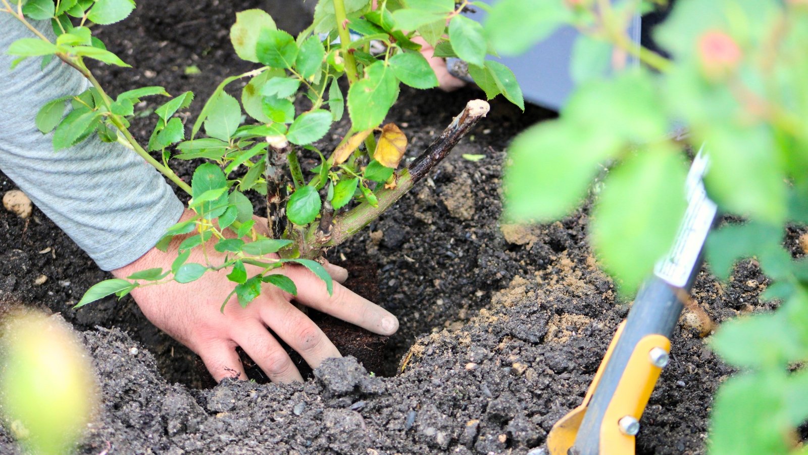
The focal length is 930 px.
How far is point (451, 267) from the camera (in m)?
0.694
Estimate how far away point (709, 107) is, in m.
0.307
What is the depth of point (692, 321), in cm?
57.1
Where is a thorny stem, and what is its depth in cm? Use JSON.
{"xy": [400, 188], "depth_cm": 55.7}
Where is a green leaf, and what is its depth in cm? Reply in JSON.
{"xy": [639, 214], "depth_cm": 31.1}
